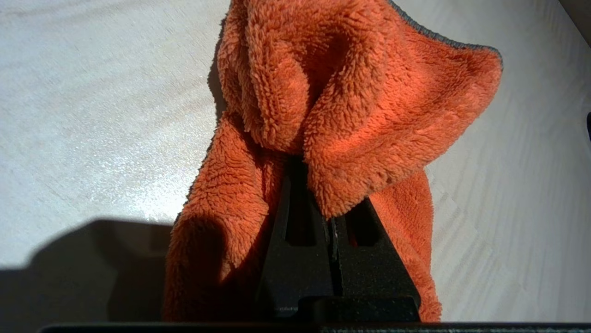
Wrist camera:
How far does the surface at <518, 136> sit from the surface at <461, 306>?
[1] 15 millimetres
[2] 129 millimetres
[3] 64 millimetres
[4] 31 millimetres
2
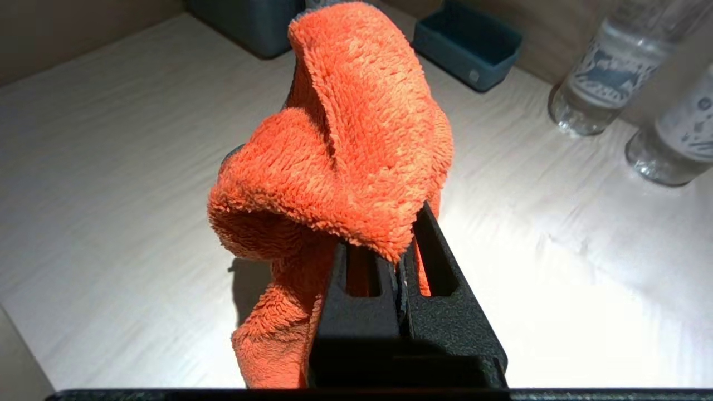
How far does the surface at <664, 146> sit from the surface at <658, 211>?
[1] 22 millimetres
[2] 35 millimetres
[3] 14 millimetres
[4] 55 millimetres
4
